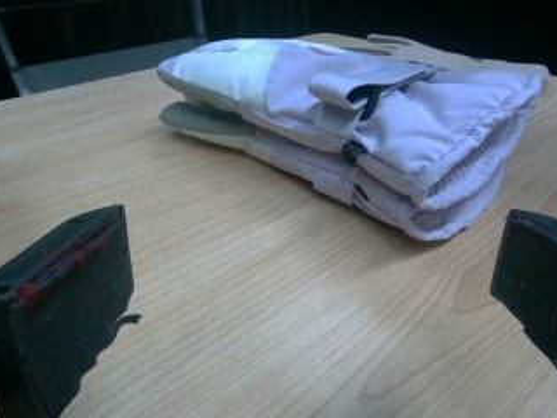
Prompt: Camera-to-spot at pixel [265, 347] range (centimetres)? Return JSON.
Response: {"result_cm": 14.8}

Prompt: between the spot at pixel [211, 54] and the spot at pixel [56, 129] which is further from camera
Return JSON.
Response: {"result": "spot at pixel [56, 129]"}

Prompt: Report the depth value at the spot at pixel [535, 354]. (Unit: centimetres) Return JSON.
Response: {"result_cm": 14.1}

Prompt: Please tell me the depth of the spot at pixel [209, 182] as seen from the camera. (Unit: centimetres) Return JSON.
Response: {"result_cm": 25.5}

